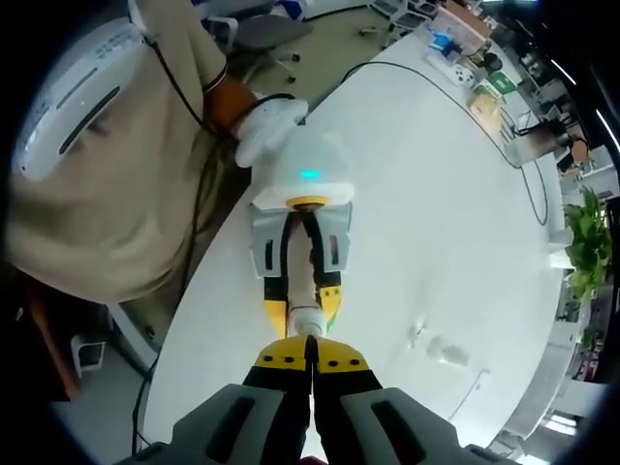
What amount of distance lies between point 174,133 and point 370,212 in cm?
27.8

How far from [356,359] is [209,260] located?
0.663 feet

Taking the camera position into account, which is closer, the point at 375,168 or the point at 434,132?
the point at 375,168

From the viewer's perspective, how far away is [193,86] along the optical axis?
196 millimetres

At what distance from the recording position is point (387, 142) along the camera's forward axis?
0.28 metres

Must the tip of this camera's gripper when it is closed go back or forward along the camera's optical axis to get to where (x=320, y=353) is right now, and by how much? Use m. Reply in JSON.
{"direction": "back", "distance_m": 0.040}

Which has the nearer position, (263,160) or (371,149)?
(263,160)

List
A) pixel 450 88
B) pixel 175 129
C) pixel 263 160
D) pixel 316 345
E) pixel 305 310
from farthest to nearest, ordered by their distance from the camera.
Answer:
pixel 450 88 → pixel 175 129 → pixel 305 310 → pixel 263 160 → pixel 316 345

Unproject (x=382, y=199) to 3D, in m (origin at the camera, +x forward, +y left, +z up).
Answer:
(0.261, -0.085, 0.053)

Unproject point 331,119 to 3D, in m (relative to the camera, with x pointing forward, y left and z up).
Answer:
(0.265, -0.020, 0.174)

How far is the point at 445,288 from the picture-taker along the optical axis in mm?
267

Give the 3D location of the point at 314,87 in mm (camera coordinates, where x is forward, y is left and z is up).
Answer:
(1104, 25, 1008)

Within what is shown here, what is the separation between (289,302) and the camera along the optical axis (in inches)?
7.07

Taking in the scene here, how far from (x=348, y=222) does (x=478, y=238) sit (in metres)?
0.28

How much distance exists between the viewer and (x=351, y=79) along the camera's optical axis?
0.28 metres

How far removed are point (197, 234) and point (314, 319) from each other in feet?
0.69

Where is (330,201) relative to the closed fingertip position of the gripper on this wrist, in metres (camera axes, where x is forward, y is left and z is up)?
(0.008, 0.003, 0.080)

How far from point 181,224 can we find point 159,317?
16.9 centimetres

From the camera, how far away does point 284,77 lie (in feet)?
3.53

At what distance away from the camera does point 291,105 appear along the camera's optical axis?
0.11 m

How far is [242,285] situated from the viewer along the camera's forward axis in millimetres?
222

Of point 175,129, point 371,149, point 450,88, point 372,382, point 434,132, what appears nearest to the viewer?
point 372,382

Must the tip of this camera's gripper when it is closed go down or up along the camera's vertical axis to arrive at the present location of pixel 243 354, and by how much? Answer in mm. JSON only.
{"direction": "down", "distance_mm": 85}

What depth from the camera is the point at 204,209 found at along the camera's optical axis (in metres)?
0.26

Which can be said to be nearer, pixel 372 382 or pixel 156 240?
pixel 372 382

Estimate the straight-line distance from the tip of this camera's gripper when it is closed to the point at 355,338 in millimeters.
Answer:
135

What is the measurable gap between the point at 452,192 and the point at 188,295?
42.2cm
